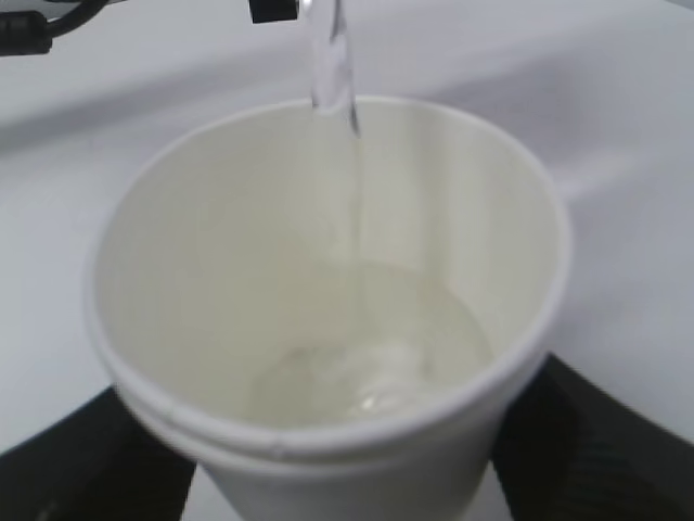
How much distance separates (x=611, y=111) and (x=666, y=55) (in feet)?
0.29

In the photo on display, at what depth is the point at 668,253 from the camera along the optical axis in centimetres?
22.6

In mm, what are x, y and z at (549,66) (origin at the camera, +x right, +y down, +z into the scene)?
(139, -121, 374)

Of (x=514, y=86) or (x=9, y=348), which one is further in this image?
(x=514, y=86)

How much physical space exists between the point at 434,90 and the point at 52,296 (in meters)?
0.27

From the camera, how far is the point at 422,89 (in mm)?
376

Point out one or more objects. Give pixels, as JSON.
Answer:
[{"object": "stream", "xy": [331, 65]}, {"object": "cup", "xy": [326, 435]}]

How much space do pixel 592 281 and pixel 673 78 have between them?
20.0 centimetres

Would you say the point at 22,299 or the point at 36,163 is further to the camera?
the point at 36,163

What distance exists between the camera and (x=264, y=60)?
1.479ft

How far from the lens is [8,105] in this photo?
1.452 ft

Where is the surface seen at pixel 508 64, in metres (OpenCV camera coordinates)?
(0.114, -0.127, 0.385)

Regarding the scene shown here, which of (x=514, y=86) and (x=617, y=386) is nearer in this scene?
(x=617, y=386)

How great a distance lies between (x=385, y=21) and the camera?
0.49 m

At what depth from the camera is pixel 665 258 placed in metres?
0.22

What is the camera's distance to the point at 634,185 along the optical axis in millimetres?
263

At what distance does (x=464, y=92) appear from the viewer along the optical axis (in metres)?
0.36

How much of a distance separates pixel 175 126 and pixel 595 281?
0.951 ft
